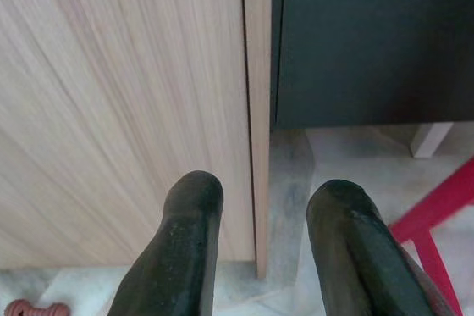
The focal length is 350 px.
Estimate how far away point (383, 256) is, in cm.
6.5
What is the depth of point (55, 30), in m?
0.211
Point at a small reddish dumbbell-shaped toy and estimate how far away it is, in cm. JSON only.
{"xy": [19, 310], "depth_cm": 59.1}
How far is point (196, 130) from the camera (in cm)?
28.9
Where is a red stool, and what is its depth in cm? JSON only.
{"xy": [463, 189], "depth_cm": 44.8}
